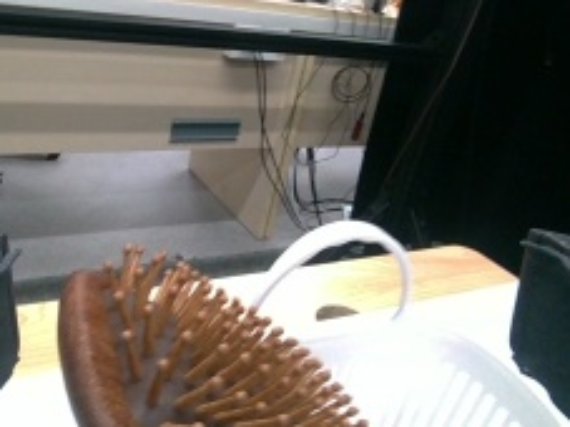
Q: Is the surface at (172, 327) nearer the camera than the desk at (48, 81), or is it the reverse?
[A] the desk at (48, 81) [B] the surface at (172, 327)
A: B
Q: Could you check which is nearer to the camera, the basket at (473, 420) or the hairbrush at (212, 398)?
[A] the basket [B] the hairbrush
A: B
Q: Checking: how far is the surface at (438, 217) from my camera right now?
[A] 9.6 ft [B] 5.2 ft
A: B
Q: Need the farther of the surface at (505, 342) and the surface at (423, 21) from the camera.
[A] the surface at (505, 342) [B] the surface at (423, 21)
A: B
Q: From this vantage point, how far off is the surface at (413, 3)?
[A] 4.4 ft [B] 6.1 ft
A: A
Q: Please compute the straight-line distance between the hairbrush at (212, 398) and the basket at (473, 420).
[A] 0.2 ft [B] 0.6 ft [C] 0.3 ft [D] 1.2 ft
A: B
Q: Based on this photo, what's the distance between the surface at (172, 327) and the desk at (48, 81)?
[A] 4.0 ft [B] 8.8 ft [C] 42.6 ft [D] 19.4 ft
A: A
